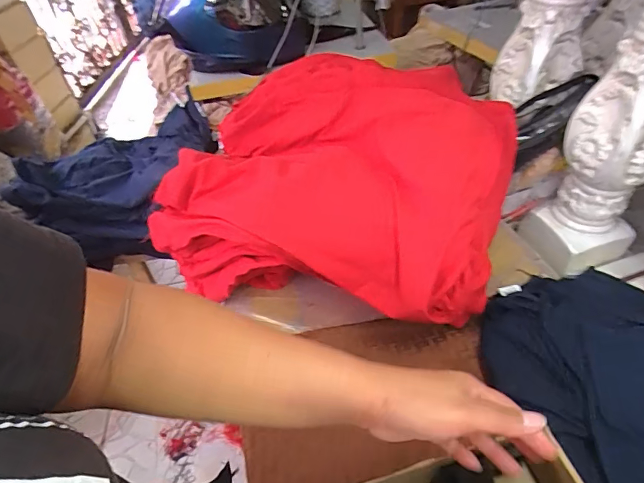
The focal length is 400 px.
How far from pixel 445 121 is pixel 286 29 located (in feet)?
1.850

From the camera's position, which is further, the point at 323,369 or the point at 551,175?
the point at 551,175

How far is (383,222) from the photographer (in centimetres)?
51.0

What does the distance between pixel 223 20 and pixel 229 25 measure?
17 millimetres

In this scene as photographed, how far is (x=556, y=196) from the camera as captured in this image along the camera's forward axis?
2.331ft

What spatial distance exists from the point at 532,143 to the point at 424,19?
1043mm

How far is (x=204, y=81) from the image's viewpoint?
1084 millimetres

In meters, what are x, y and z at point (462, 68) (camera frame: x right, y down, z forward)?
(0.547, -0.672, 1.570)

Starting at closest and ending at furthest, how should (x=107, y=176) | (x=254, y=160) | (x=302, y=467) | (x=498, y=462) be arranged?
(x=498, y=462), (x=302, y=467), (x=254, y=160), (x=107, y=176)

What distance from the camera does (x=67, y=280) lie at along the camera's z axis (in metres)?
0.216

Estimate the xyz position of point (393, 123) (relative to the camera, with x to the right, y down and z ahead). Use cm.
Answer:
(10.0, -16.6, 56.7)

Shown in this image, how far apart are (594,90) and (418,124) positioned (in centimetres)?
26.0

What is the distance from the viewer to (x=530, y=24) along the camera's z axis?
25.41 inches

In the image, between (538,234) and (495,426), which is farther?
(538,234)

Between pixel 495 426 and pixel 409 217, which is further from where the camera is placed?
pixel 409 217

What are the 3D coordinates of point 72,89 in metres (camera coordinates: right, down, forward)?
(-1.497, -0.910, 2.421)

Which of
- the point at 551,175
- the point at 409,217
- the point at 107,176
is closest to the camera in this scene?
the point at 409,217

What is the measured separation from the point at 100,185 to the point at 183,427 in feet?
2.316

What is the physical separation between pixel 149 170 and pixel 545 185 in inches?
34.24

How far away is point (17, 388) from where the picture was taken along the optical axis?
17.8 centimetres

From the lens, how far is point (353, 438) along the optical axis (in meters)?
0.441

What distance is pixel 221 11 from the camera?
93.1 centimetres

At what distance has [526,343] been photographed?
1.537 ft
